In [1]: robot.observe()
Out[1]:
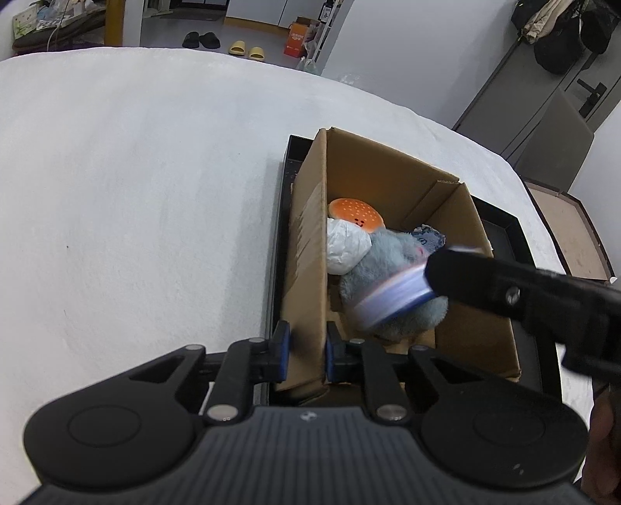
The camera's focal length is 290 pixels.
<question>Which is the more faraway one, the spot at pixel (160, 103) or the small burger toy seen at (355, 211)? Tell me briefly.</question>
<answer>Farther: the spot at pixel (160, 103)</answer>
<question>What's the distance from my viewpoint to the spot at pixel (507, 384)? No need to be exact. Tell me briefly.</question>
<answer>Close to 60 mm.</answer>
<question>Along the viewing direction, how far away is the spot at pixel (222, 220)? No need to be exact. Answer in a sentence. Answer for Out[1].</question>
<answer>The depth is 264 mm.</answer>
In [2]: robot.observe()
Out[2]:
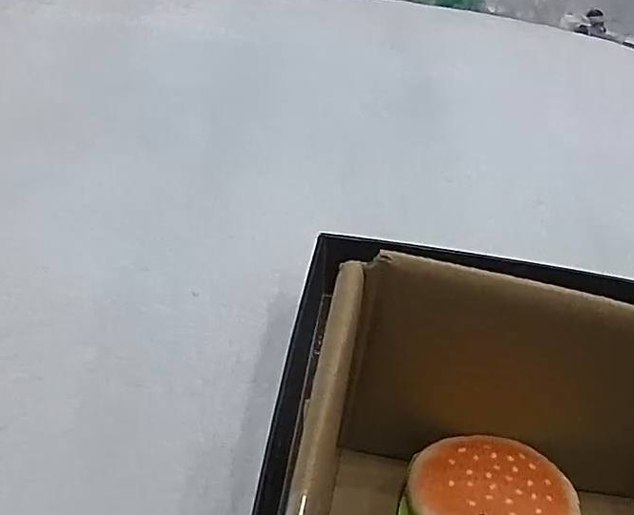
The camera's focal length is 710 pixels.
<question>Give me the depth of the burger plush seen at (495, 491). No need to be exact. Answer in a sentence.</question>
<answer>It's about 202 mm away.</answer>
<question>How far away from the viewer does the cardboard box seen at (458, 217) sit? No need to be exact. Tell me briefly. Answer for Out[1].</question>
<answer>Roughly 247 mm.</answer>
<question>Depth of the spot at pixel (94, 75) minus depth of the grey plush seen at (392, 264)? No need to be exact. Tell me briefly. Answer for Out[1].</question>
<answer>Roughly 136 mm.</answer>
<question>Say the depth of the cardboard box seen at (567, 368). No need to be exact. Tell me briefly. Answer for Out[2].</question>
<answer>Somewhere near 200 mm.</answer>
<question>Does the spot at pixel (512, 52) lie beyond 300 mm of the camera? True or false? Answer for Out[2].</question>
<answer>true</answer>
